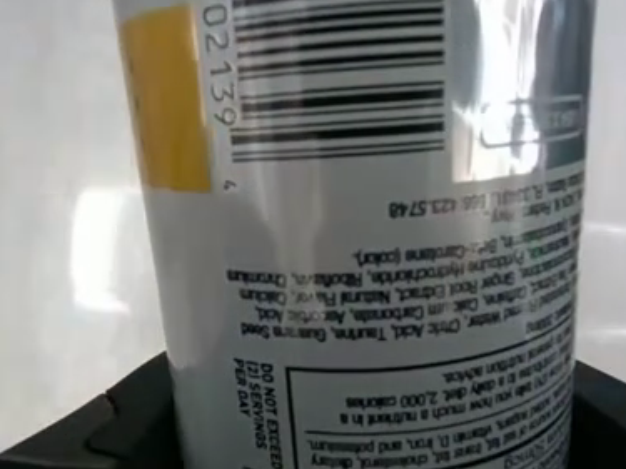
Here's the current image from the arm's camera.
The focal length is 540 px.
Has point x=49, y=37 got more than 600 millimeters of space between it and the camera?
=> No
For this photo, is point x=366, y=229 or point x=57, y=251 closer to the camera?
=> point x=366, y=229
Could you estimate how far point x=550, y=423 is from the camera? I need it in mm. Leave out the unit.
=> 63
